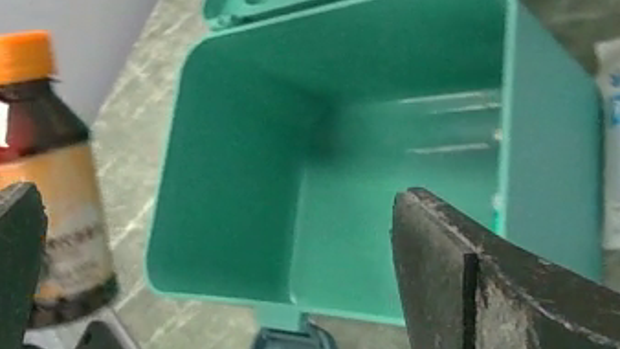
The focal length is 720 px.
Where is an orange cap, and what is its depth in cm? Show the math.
Pixel: (17, 57)
Opposite edges: (6, 35), (13, 82)
Span in the image = sqrt((13 - 6)^2 + (82 - 35)^2) = 48 px
Physical span ≈ 1.6 cm
Distance = focal length * physical span / span in the image = 720 * 1.6 / 48 = 24.0 cm
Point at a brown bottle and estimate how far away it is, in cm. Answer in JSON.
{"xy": [24, 136], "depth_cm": 23.9}
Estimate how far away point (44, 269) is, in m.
0.235
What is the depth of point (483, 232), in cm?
11.3
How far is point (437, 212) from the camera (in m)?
0.122
